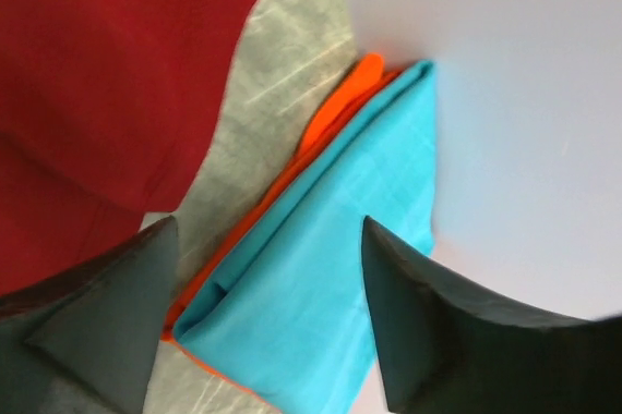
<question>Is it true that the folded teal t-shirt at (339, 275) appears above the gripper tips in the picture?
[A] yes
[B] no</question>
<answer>B</answer>
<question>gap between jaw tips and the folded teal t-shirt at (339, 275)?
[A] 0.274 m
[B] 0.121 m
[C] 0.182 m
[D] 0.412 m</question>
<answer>B</answer>
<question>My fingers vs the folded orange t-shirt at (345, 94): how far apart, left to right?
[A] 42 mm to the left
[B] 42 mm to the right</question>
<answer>B</answer>
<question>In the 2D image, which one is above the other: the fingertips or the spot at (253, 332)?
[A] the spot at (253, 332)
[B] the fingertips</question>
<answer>B</answer>
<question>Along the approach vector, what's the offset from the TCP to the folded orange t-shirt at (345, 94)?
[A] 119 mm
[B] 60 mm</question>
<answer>A</answer>
